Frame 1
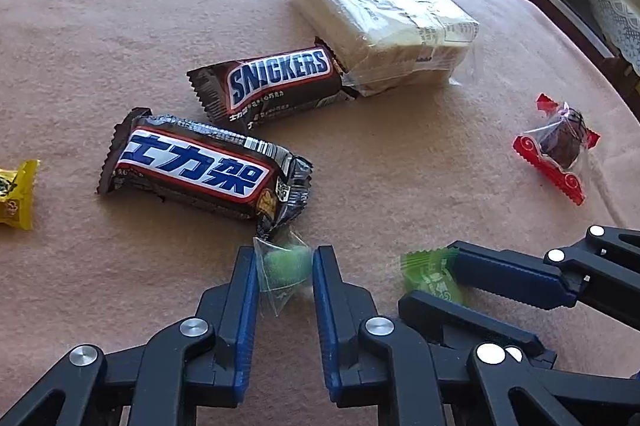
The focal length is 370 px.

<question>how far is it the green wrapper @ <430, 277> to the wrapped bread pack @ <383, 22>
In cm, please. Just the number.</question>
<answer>12.0</answer>
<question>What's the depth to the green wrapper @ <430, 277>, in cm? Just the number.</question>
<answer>13.1</answer>
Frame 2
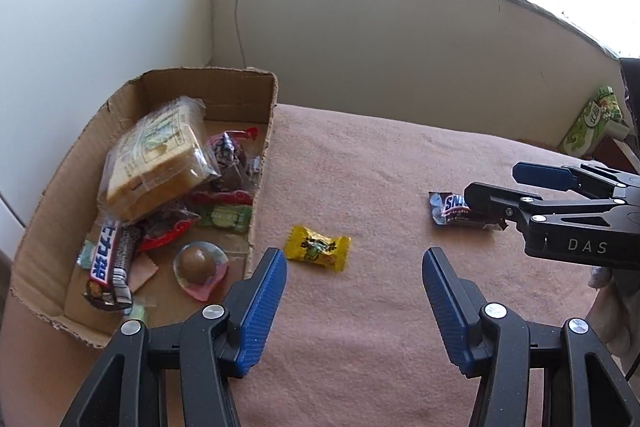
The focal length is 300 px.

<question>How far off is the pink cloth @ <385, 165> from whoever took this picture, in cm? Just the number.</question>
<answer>30.5</answer>
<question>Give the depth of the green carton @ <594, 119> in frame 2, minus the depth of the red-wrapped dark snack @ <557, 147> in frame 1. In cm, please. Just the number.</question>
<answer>58.5</answer>
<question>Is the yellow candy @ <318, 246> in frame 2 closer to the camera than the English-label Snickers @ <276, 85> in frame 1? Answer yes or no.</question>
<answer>no</answer>
